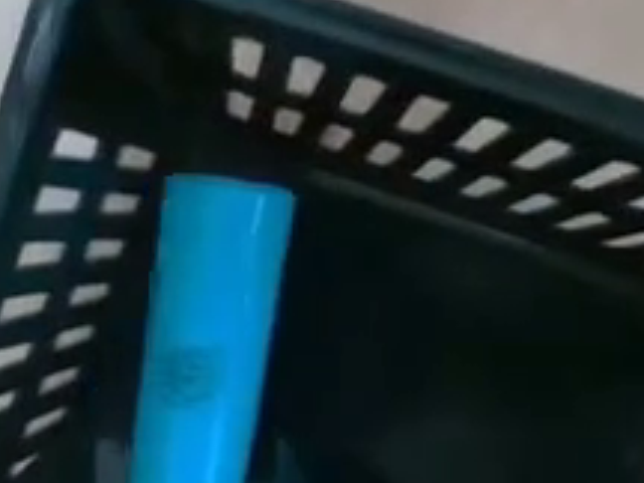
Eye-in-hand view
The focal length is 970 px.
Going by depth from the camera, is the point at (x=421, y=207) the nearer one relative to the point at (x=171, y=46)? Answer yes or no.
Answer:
No.
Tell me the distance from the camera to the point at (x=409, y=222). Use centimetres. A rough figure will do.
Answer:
About 15 centimeters.
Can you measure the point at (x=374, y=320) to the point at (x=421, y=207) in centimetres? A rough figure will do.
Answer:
About 2 centimeters.
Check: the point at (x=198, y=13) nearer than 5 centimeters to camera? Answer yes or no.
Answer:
No.
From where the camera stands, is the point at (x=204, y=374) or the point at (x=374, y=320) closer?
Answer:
The point at (x=204, y=374).
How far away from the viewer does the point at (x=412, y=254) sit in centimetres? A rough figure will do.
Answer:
About 15 centimeters.
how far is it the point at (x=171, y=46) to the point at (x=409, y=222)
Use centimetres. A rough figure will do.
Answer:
About 5 centimeters.
